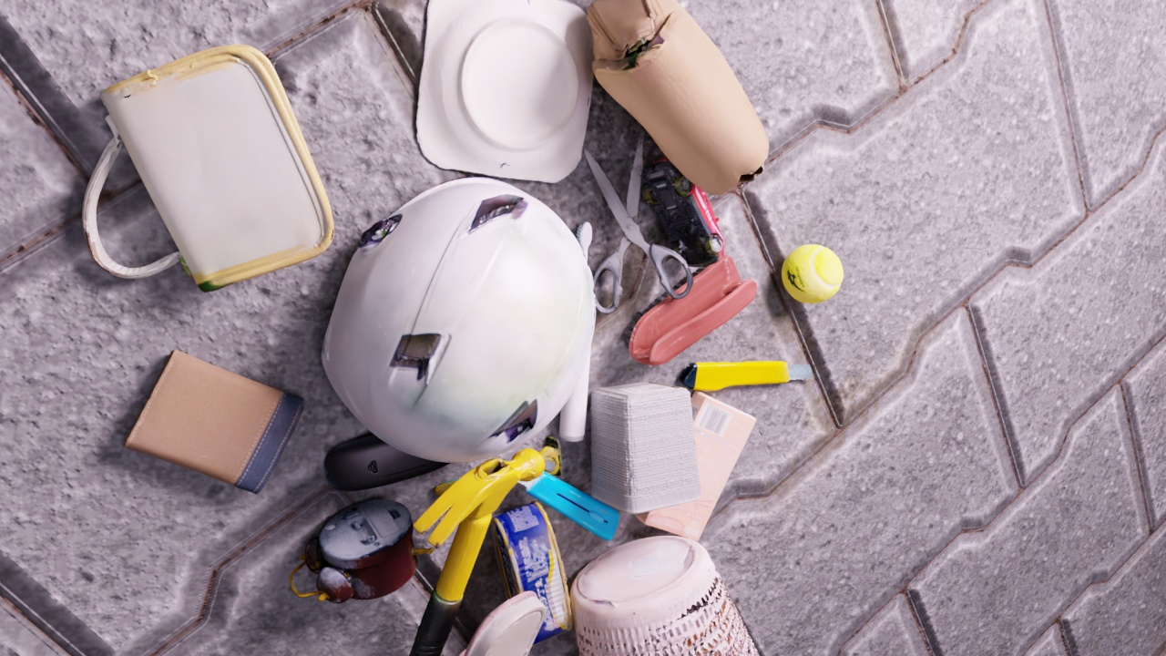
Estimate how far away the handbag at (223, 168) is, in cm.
63.2
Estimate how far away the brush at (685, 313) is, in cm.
85.7
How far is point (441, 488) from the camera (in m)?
0.81
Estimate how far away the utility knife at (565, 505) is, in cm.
86.0
